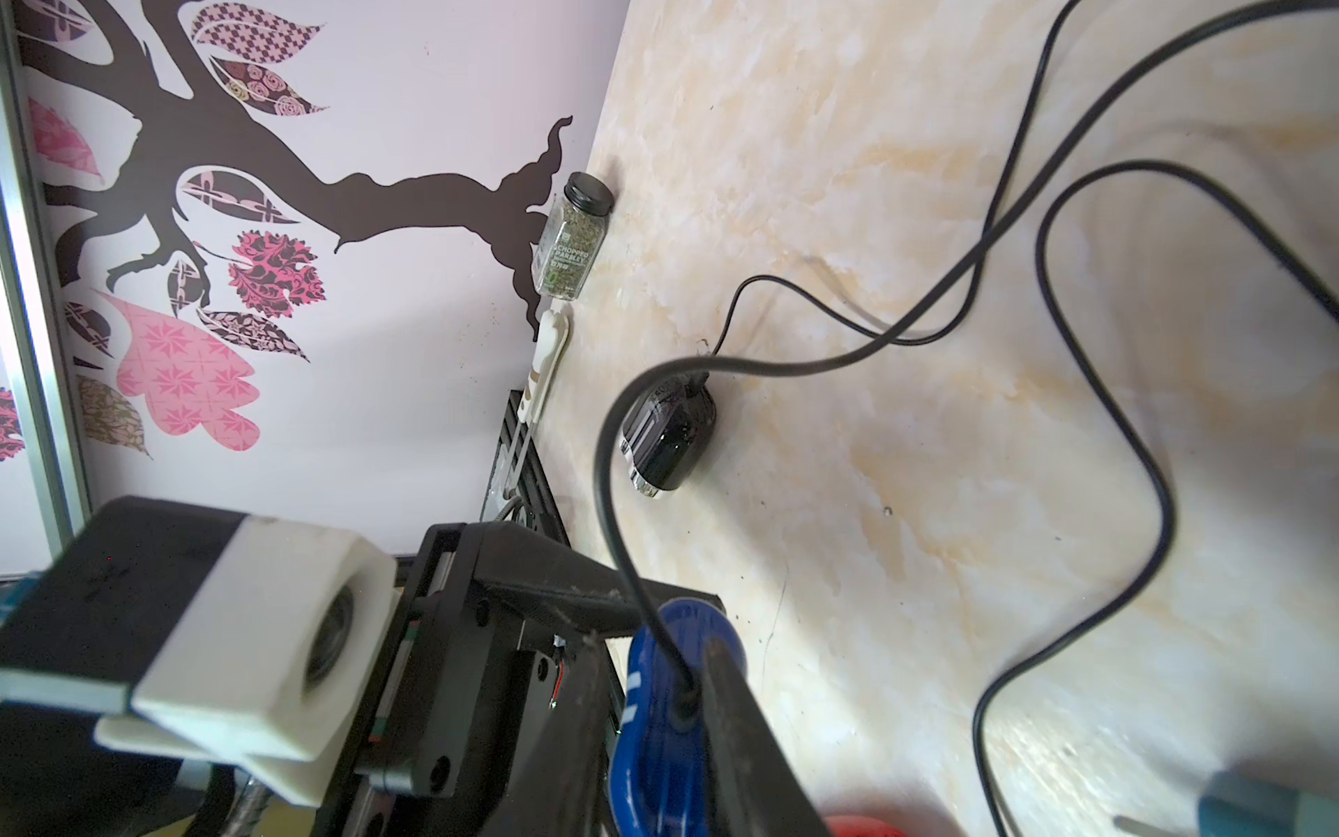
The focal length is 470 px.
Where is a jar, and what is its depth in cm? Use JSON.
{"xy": [579, 213], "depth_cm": 41.5}
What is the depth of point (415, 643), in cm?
14.3
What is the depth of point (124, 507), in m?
0.084
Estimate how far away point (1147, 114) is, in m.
0.131
